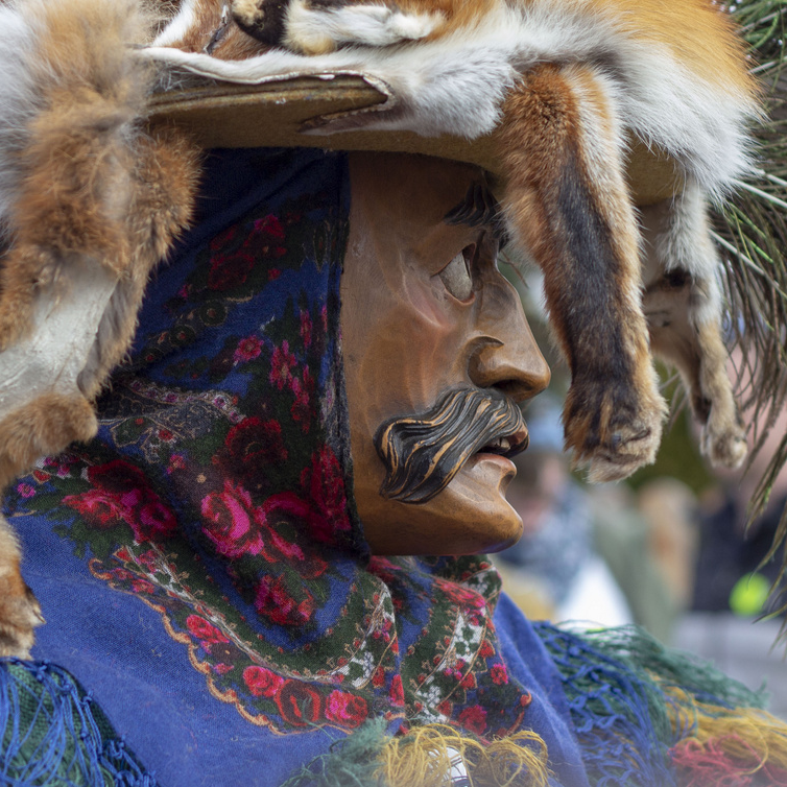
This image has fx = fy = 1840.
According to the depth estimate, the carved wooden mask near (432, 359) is 37.6in from the camera.
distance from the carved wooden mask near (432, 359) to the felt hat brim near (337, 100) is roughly 6.9in
